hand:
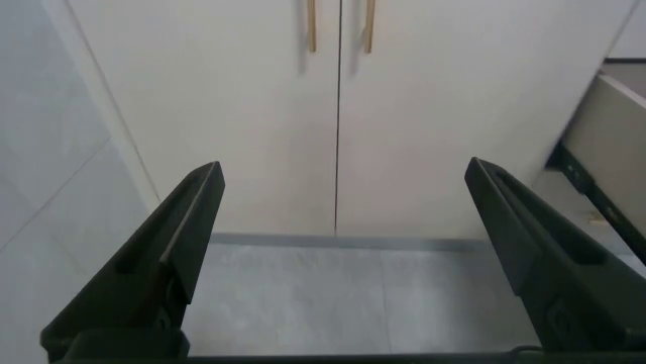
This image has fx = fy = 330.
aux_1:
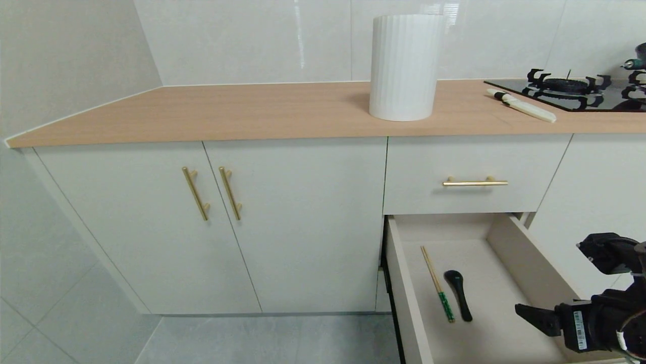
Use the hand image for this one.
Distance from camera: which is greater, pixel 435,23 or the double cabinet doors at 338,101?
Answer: The double cabinet doors at 338,101
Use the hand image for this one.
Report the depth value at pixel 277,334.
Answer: Around 0.78 m
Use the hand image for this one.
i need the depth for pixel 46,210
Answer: Around 0.50 m
